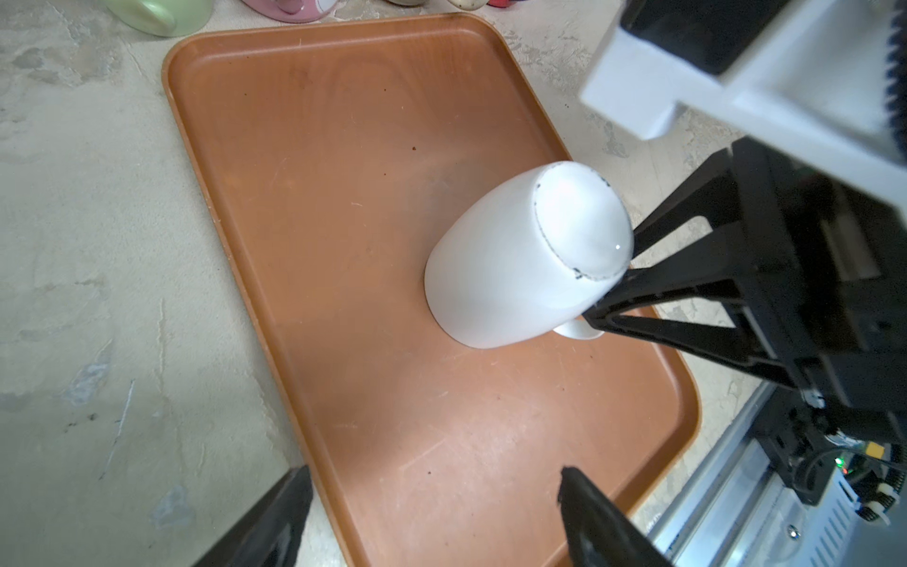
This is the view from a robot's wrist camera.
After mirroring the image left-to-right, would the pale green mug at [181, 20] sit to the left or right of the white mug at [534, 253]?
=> Right.
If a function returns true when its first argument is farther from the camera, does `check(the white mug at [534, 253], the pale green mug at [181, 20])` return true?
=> No.
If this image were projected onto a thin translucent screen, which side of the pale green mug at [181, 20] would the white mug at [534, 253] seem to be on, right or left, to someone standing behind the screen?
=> Left.
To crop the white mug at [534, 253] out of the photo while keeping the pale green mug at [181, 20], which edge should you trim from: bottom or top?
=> Bottom.
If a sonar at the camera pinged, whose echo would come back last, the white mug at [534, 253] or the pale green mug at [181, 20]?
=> The pale green mug.
